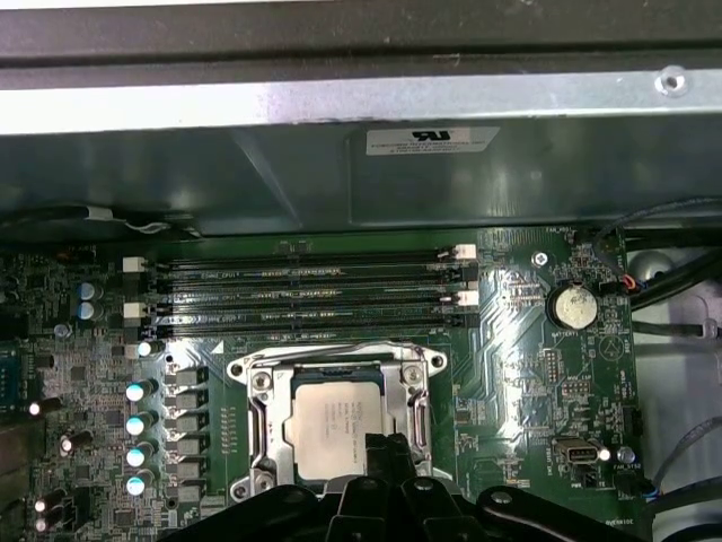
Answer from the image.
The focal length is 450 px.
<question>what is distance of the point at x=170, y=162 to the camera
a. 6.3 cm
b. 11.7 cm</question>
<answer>b.</answer>
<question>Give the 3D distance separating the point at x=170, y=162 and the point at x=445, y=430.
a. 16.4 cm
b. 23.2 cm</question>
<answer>a.</answer>
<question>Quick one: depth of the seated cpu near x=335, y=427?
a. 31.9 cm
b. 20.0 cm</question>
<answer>b.</answer>
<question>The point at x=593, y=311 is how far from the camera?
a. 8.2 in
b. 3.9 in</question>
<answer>a.</answer>
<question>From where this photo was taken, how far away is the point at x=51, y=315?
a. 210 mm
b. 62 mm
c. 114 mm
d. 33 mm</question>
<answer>a.</answer>
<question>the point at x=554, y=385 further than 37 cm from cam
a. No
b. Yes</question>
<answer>a.</answer>
